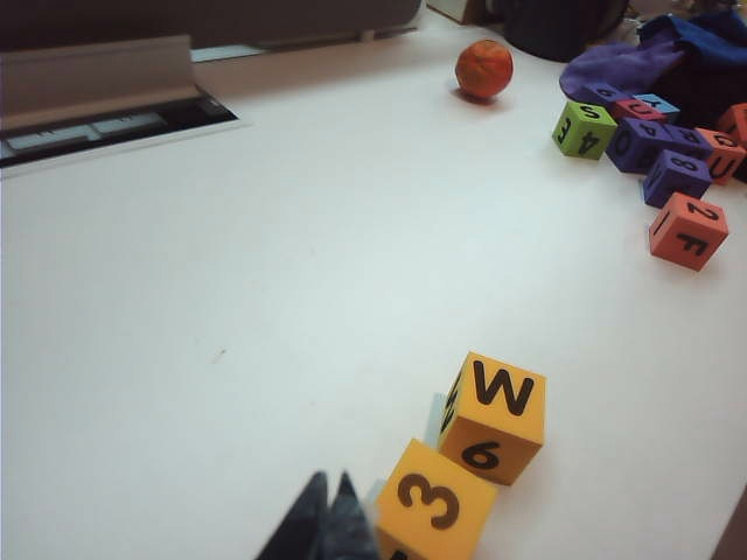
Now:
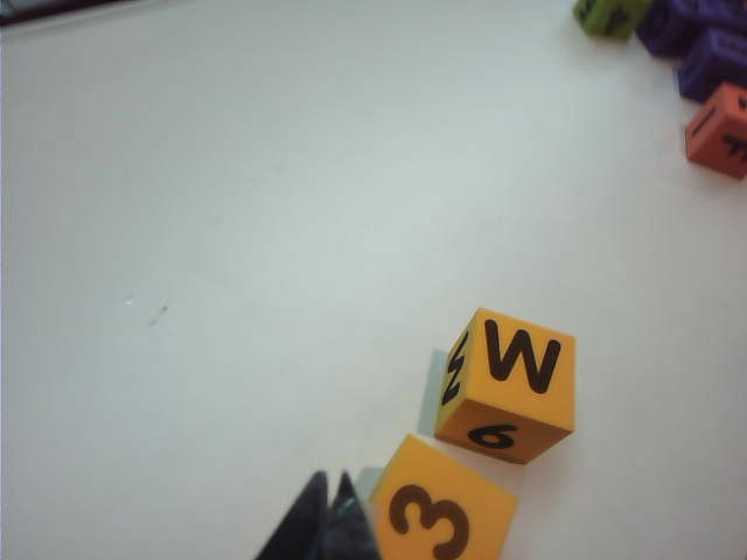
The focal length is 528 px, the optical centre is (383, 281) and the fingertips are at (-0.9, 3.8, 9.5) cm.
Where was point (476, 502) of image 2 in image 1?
[464, 489]
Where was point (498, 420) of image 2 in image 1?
[485, 438]
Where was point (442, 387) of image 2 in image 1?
[442, 420]
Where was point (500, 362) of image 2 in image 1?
[485, 391]
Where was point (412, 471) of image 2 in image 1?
[415, 464]
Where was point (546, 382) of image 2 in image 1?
[522, 407]
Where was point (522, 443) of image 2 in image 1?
[505, 463]
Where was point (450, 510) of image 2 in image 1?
[444, 493]
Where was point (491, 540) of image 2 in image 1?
[476, 519]
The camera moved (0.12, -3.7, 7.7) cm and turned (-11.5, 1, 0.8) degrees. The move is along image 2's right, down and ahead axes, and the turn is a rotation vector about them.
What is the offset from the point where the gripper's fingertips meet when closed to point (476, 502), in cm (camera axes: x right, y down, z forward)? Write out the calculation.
In image 1: (464, 489)
Lens distortion: small
Without the rotation = (464, 489) rotated by (11.5, -1, -0.8) degrees = (452, 373)
Shift in y = 373 − 502 = -129 px
Pixels from centre = 373 − 281 = 92 px
Depth = (focal length × move down − pixels from centre × move ahead) / shift = (528 × (-3.7) − 92 × 7.7) / (-129) = (-1953.6 − 708.4) / (-129) = -2662 / (-129) = 20.6 cm
Right of the camera = (x − centre x) × depth / focal length = (476 − 383) × 20.6 / 528 = 3.6 cm
Down from the camera = (y − centre y) × depth / focal length = (502 − 281) × 20.6 / 528 = 8.6 cm
From the fingertips = (right, down, depth) − fingertips = (3.6, 8.6, 20.6) − (-0.9, 3.8, 9.5) = (4.5, 4.8, 11.1) cm
Is that point where the fingertips would close? no
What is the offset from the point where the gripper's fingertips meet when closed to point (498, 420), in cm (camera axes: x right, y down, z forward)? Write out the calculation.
In image 1: (485, 438)
Lens distortion: small
Without the rotation = (485, 438) rotated by (11.5, -1, -0.8) degrees = (473, 326)
Shift in y = 326 − 420 = -94 px
Pixels from centre = 326 − 281 = 45 px
Depth = (focal length × move down − pixels from centre × move ahead) / shift = (528 × (-3.7) − 45 × 7.7) / (-94) = (-1953.6 − 346.5) / (-94) = -2300.1 / (-94) = 24.5 cm
Right of the camera = (x − centre x) × depth / focal length = (498 − 383) × 24.5 / 528 = 5.3 cm
Down from the camera = (y − centre y) × depth / focal length = (420 − 281) × 24.5 / 528 = 6.4 cm
From the fingertips = (right, down, depth) − fingertips = (5.3, 6.4, 24.5) − (-0.9, 3.8, 9.5) = (6.2, 2.6, 15.0) cm
Is that point where the fingertips would close? no
